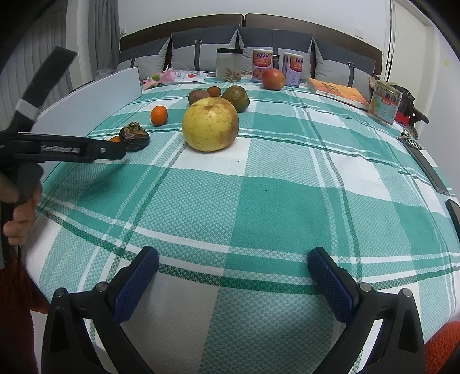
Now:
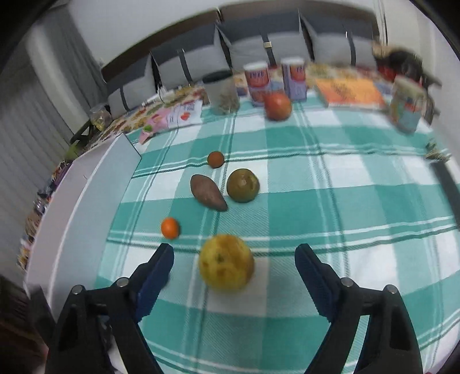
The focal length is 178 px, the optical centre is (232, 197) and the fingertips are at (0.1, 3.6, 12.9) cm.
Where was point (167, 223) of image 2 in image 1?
[158, 108]
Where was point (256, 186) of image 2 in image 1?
[246, 98]
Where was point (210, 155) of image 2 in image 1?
[210, 87]
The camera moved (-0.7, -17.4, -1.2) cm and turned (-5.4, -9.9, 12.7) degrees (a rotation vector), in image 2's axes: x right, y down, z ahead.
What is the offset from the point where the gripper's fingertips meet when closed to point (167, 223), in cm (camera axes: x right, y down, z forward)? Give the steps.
Same point in image 1: (158, 108)
Lens distortion: too large to triangulate
Estimated depth ≈ 24.7 cm
Right of the camera ≈ -9.5 cm
Down from the camera ≈ 3.7 cm
Offset = (right, down, depth) - fingertips = (-9.5, 3.7, 24.7) - (0.1, 3.6, 12.9) = (-9.6, 0.1, 11.8) cm
Is that point where the fingertips would close? no
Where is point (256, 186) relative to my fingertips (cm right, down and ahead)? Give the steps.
Same point in image 1: (246, 98)
Lens distortion: too large to triangulate
Estimated depth ≈ 24.6 cm
Right of the camera = (x - centre x) × depth / focal length = (256 - 232) × 24.6 / 178 = 3.3 cm
Down from the camera = (y - centre y) × depth / focal length = (186 - 197) × 24.6 / 178 = -1.5 cm
Offset = (right, down, depth) - fingertips = (3.3, -1.5, 24.6) - (0.1, 3.6, 12.9) = (3.2, -5.1, 11.7) cm
Is that point where the fingertips would close? no
